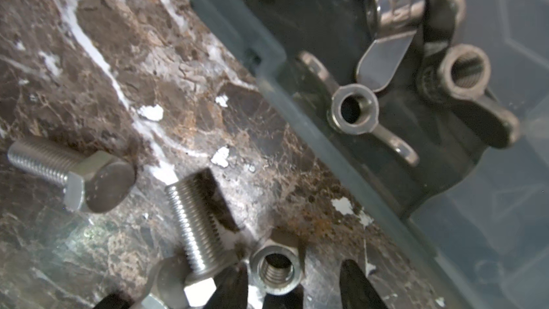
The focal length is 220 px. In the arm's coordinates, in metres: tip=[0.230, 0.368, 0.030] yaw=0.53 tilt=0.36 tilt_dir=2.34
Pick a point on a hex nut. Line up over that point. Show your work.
Hex nut: at (276, 263)
Going straight down, the gripper lands at: (293, 264)
Offset right in the picture ≈ -0.010 m
Offset up in the picture ≈ -0.007 m
Picture right, in the arm's axes = (cos(yaw), sin(yaw)) = (cos(0.53), sin(0.53)) = (0.863, 0.506)
Picture up, in the arm's axes = (-sin(yaw), cos(yaw)) = (-0.506, 0.863)
Move = offset right * picture right + offset up * picture up = -0.010 * (0.863, 0.506) + (-0.007) * (-0.506, 0.863) = (-0.005, -0.011) m
Target = tip + move = (0.230, 0.368) + (-0.005, -0.011) = (0.225, 0.357) m
Length of the move = sqrt((-0.005)^2 + (-0.011)^2) = 0.012 m
Already lined up (within 0.02 m)? 0.012 < 0.02, so yes
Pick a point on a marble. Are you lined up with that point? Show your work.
Marble: at (99, 47)
Going straight down, the gripper lands at: (293, 264)
Offset right in the picture ≈ -0.093 m
Offset up in the picture ≈ 0.093 m
Picture right, in the arm's axes = (cos(yaw), sin(yaw)) = (cos(0.53), sin(0.53)) = (0.863, 0.506)
Picture up, in the arm's axes = (-sin(yaw), cos(yaw)) = (-0.506, 0.863)
Move = offset right * picture right + offset up * picture up = -0.093 * (0.863, 0.506) + 0.093 * (-0.506, 0.863) = (-0.127, 0.033) m
Target = tip + move = (0.230, 0.368) + (-0.127, 0.033) = (0.103, 0.401) m
Length of the move = sqrt((-0.127)^2 + 0.033^2) = 0.131 m
Lined up (within 0.02 m)? 0.131 >= 0.02, so no
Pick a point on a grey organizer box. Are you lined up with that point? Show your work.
Grey organizer box: at (496, 219)
Going straight down, the gripper lands at: (293, 264)
Offset right in the picture ≈ 0.093 m
Offset up in the picture ≈ 0.018 m
Picture right, in the arm's axes = (cos(yaw), sin(yaw)) = (cos(0.53), sin(0.53)) = (0.863, 0.506)
Picture up, in the arm's axes = (-sin(yaw), cos(yaw)) = (-0.506, 0.863)
Move = offset right * picture right + offset up * picture up = 0.093 * (0.863, 0.506) + 0.018 * (-0.506, 0.863) = (0.071, 0.063) m
Target = tip + move = (0.230, 0.368) + (0.071, 0.063) = (0.301, 0.431) m
Length of the move = sqrt(0.071^2 + 0.063^2) = 0.095 m
Lined up (within 0.02 m)? 0.095 >= 0.02, so no
